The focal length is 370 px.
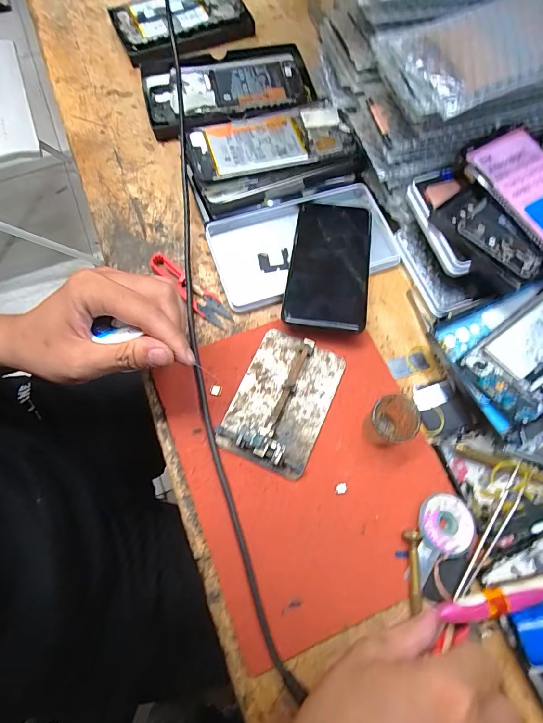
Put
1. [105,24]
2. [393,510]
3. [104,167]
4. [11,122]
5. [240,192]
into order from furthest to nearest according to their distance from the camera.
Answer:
[11,122] > [105,24] > [104,167] > [240,192] > [393,510]

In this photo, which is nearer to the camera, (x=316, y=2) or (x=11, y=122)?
(x=316, y=2)

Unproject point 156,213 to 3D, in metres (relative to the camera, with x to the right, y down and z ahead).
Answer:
(-0.123, -0.159, 0.399)

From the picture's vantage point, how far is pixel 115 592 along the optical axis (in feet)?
1.320

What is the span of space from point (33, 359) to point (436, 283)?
35.1cm

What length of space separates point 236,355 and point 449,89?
0.866ft

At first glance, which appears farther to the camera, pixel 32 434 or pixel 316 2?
pixel 316 2

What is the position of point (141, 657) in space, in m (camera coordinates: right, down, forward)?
(-0.145, 0.331, 0.415)

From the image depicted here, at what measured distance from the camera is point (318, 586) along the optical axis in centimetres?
29.0

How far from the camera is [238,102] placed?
42.8cm

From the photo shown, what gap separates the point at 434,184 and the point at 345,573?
1.144ft

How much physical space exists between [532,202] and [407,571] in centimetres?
31.9

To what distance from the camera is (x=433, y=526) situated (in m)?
0.292

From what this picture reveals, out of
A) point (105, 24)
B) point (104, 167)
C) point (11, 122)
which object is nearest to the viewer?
point (104, 167)

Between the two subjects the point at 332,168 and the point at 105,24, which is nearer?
the point at 332,168

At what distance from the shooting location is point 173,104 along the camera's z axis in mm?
442

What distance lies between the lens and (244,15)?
483mm

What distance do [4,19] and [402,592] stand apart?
2.042 metres

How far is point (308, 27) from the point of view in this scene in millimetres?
507

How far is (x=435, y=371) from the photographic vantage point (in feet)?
1.159

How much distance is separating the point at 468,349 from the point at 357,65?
0.289 meters

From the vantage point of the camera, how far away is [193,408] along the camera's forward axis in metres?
0.330

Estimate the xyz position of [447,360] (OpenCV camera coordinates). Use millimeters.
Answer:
(149, -1, 315)
